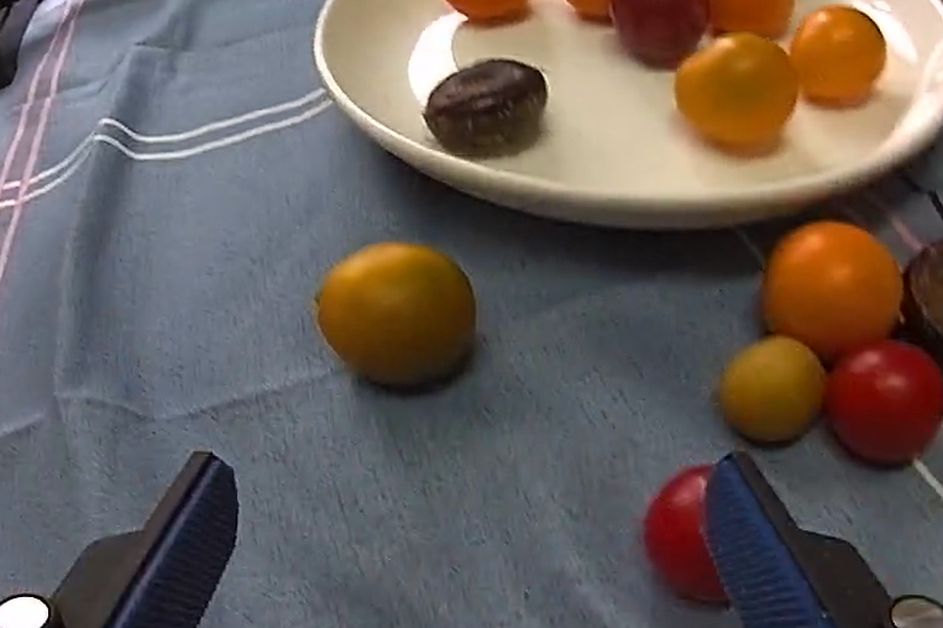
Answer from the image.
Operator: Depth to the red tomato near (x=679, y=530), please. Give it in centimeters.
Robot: 14.5 centimeters
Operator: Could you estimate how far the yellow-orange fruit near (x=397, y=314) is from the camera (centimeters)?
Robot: 18.9 centimeters
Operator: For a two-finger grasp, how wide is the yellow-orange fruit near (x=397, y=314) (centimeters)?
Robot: 4.2 centimeters
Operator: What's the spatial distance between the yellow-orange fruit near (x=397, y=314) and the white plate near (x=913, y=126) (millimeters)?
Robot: 171 millimeters
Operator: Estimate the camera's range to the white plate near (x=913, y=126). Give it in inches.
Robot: 8.2 inches
